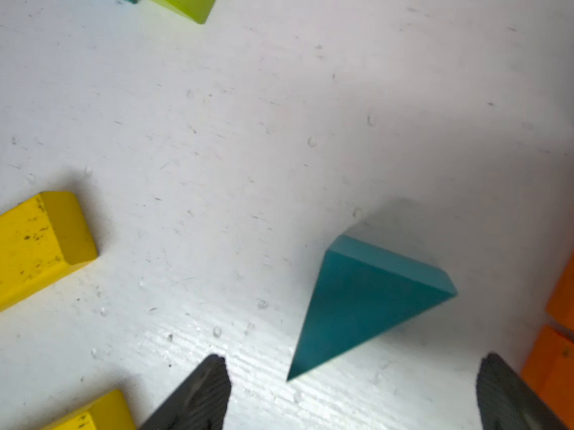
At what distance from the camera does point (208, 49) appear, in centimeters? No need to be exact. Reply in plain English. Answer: Point (208, 49) is at a depth of 14 cm.
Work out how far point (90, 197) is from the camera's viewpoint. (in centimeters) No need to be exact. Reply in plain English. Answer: Seen from the camera, point (90, 197) lies at a depth of 16 cm.
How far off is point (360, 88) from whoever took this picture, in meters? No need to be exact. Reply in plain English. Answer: The z-distance from the camera to point (360, 88) is 0.13 m.
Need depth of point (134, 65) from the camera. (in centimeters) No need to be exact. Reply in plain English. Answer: Point (134, 65) is at a depth of 15 cm.
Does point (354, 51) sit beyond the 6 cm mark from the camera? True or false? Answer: true
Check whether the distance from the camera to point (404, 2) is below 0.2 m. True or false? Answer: true
